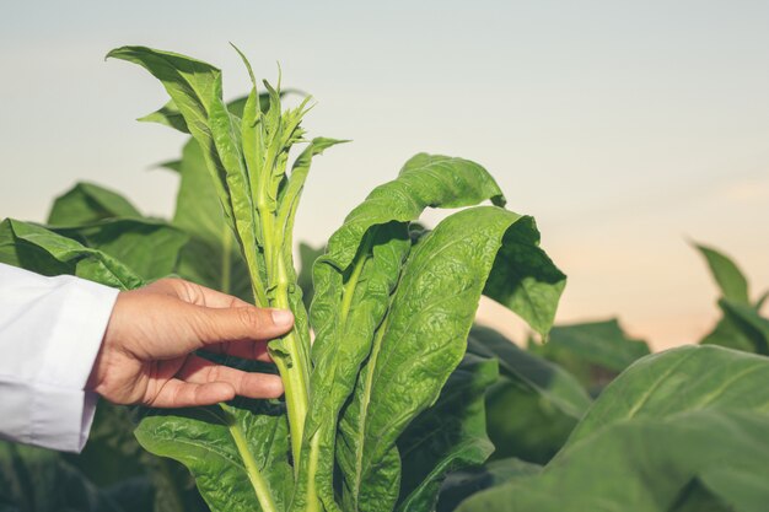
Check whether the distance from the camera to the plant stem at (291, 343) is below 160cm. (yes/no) yes
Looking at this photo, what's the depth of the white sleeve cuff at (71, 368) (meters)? 1.201
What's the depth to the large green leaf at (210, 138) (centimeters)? 115.1
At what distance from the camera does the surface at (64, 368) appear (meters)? 1.202
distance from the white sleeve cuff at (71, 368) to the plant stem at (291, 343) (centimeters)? 20.9
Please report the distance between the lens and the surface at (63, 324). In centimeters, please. 119.0
